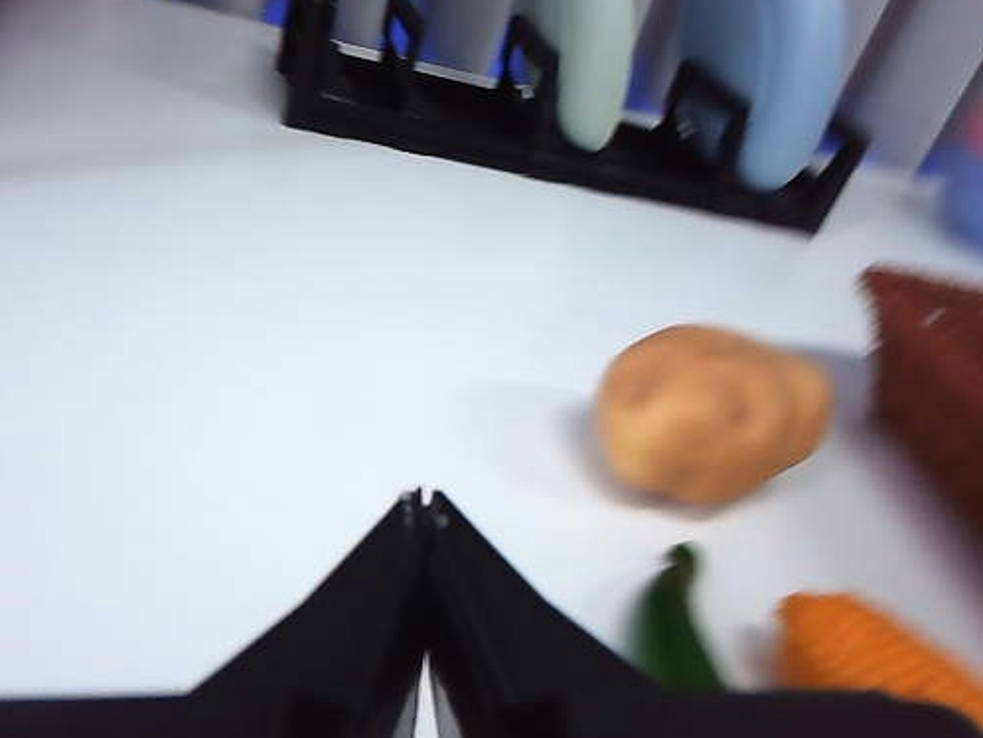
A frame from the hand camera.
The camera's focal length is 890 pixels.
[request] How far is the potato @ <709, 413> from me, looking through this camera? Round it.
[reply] 0.30m
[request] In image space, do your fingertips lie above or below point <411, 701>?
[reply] above
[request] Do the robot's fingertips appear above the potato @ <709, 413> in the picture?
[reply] no
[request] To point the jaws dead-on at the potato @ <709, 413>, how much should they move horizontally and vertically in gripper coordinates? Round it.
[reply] right by 0.10m, down by 0.06m
